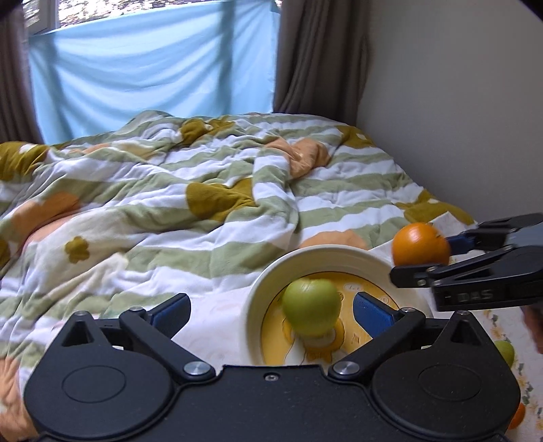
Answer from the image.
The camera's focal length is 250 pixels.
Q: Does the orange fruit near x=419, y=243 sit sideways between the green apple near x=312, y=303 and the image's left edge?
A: no
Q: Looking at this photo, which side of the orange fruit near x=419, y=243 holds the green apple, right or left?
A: left
